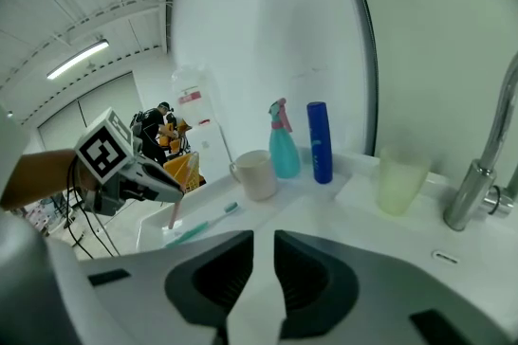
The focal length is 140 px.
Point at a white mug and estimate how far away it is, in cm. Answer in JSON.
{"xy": [252, 169], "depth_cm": 28.1}
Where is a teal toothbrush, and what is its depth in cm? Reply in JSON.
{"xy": [231, 207], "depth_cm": 30.4}
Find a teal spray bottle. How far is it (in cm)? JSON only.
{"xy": [284, 154], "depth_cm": 35.2}
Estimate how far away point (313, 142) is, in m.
0.28
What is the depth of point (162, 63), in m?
2.81
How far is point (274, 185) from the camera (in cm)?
31.9
